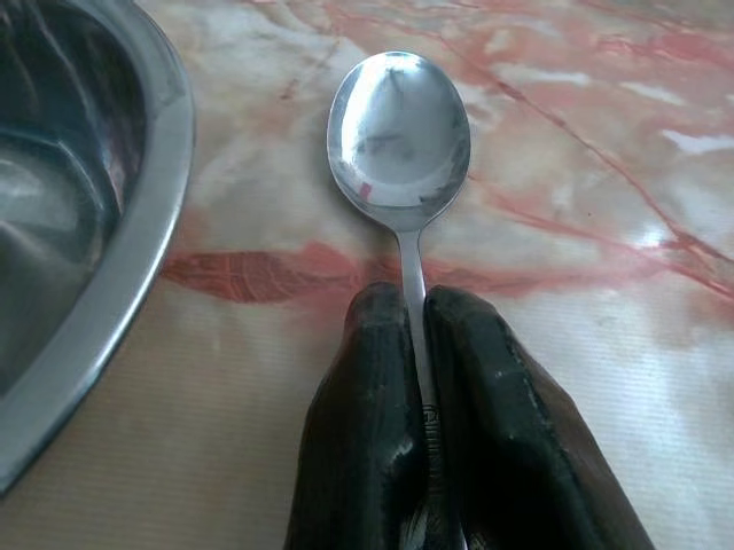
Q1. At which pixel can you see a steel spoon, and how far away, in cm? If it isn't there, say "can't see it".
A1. (399, 132), 13.4 cm

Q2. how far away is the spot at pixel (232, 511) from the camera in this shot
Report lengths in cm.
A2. Close to 8.2 cm.

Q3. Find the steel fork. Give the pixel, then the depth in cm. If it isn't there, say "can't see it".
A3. can't see it

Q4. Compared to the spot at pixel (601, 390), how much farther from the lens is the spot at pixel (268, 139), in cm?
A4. It's 3.8 cm farther away.

